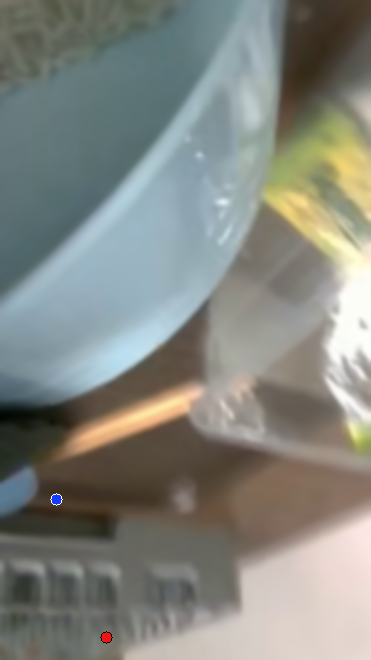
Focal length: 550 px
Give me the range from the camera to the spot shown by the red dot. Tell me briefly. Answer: About 81.7cm.
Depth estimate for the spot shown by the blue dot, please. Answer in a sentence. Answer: Its depth is about 53.8cm.
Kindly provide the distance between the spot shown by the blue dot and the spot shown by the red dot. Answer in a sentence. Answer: I'd say 42.2cm.
